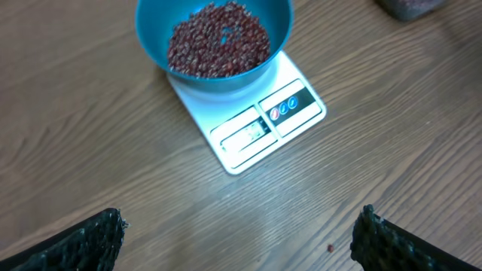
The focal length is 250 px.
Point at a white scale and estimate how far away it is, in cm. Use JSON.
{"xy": [250, 119], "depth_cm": 31.2}
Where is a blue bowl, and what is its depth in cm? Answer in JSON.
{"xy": [161, 13], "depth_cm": 29.6}
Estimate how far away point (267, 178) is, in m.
0.309
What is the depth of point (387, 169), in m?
0.313
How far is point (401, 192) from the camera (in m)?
0.304
